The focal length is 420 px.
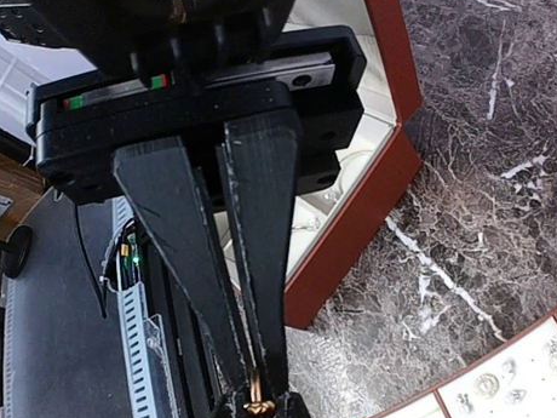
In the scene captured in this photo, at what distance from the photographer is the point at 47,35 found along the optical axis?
0.171m

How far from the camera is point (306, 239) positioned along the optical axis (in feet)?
1.125

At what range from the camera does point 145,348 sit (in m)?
0.423

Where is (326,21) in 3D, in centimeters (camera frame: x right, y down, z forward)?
(3.7, -14.0, 28.8)

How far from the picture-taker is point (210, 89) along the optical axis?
10.3 centimetres

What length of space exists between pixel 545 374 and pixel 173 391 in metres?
0.330

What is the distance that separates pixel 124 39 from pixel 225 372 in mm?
79

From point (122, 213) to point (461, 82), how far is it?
44.9cm

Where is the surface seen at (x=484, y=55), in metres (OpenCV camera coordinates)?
(0.192, -0.140, 0.333)

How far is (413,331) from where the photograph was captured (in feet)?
0.935

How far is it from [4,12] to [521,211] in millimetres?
350

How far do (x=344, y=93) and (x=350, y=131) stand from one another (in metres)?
0.016

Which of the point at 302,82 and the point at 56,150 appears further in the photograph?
the point at 302,82

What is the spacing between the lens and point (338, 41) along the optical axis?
112mm

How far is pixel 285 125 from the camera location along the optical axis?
0.325 feet

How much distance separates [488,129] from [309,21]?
171 millimetres

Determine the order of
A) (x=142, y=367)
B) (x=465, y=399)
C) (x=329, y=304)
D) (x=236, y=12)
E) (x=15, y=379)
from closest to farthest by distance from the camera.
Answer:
(x=236, y=12)
(x=465, y=399)
(x=329, y=304)
(x=142, y=367)
(x=15, y=379)

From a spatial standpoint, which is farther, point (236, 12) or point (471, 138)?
point (471, 138)

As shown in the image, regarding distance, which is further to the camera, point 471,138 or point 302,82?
point 471,138

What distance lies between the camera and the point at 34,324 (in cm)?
58.5

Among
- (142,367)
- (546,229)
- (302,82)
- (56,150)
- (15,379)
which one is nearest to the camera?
(56,150)

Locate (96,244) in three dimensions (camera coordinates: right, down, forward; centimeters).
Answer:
(-26.1, 5.2, 55.6)

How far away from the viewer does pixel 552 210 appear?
0.843 feet
